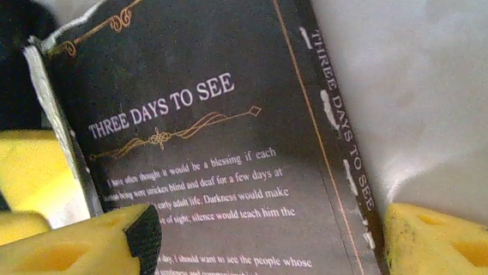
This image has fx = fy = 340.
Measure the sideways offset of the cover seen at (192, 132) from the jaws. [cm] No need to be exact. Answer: left 3cm
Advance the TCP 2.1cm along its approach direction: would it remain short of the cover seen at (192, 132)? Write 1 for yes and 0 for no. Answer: 1
